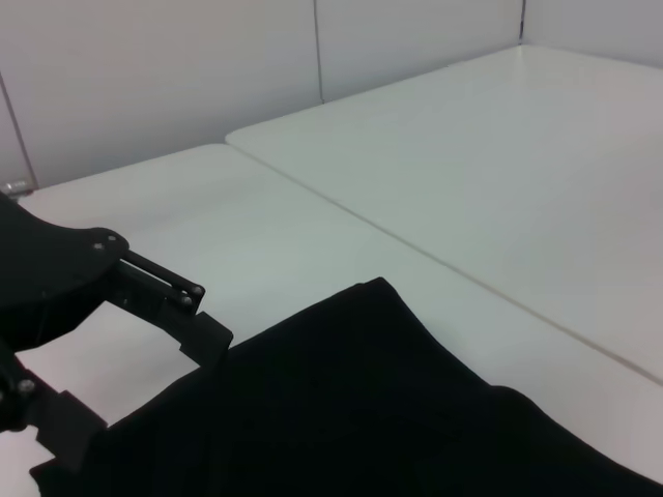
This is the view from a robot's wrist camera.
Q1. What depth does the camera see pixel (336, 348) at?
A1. Approximately 0.396 m.

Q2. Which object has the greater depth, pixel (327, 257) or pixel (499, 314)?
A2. Pixel (327, 257).

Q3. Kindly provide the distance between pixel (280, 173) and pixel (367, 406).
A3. Approximately 0.372 m.

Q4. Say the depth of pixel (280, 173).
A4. Approximately 0.678 m.

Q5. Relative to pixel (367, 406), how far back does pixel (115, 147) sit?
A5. Approximately 0.416 m.

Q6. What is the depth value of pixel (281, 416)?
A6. Approximately 0.354 m.

